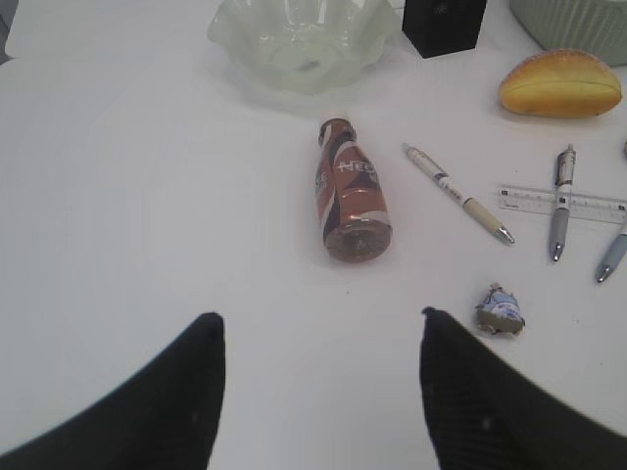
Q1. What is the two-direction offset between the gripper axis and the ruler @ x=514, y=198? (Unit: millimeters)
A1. 183 to the right / 71 down

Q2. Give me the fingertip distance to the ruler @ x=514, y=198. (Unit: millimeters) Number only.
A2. 384

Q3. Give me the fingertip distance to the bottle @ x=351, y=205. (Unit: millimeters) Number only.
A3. 263

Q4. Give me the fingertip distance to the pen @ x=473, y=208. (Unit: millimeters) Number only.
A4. 351

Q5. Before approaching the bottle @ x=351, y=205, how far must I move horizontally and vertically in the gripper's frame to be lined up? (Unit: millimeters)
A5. 25 to the right / 53 down

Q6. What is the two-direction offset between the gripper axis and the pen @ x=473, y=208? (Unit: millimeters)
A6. 140 to the right / 75 down

